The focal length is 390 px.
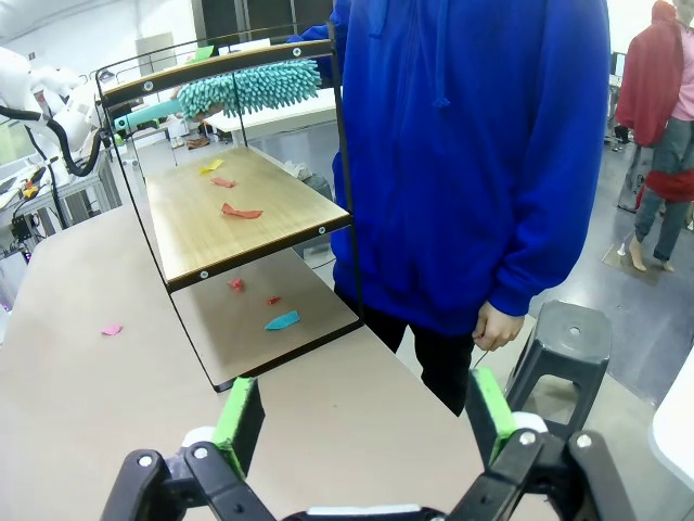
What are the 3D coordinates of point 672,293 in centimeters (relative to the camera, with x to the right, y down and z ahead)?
(171.7, 12.3, 155.1)

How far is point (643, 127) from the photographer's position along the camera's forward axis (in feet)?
4.76

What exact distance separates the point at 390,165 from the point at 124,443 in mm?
487

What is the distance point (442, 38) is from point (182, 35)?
6.31 m

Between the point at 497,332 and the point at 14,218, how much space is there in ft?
8.12

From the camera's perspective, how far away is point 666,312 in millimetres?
1456

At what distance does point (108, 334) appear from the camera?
1.746 ft

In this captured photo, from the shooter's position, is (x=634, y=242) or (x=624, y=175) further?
(x=624, y=175)

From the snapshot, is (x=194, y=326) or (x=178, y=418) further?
(x=194, y=326)

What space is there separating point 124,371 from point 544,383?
1.35 m

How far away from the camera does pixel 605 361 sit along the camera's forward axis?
0.92 meters

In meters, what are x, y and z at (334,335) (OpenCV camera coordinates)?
(-0.017, 0.083, 0.492)

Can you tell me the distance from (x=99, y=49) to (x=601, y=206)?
6.33 metres

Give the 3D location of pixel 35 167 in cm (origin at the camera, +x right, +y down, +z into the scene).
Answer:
(-221.4, -72.6, 206.7)

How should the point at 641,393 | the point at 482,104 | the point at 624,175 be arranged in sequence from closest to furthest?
the point at 482,104 < the point at 641,393 < the point at 624,175

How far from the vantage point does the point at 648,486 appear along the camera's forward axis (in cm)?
84.9

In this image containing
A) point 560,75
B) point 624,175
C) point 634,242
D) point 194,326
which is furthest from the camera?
point 624,175

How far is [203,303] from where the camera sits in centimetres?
58.1

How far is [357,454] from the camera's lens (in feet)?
1.16

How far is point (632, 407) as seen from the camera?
1.11m

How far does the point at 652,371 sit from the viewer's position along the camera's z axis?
1213 millimetres

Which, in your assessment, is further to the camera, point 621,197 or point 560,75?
point 621,197

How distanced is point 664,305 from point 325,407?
194.8 centimetres
